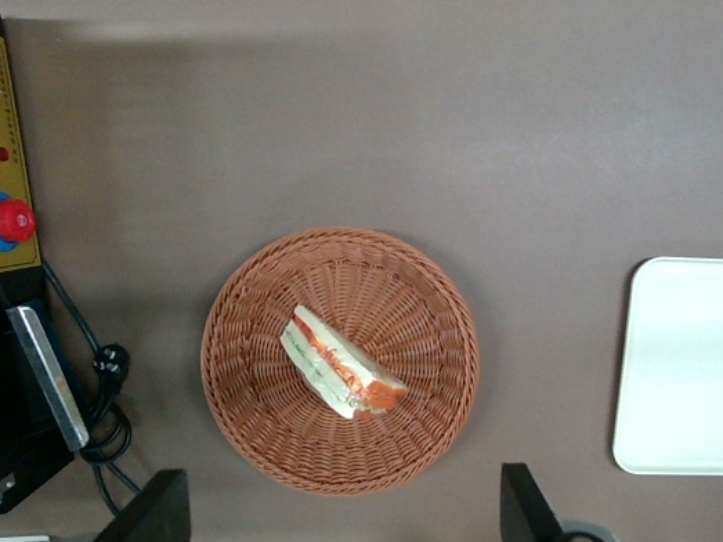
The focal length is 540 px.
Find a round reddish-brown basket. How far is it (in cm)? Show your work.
Location: (260, 429)
Edge pixels: (201, 362), (479, 362)
Size in pixels = 479 - 201 = 278 px
Physical size ≈ 29.3 cm
Depth = focal length * physical size / size in pixels = 540 * 29.3 / 278 = 56.9 cm
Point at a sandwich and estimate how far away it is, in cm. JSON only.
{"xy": [343, 364], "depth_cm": 51.6}
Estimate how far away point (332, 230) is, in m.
0.542
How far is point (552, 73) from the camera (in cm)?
57.5
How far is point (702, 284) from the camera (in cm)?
61.8
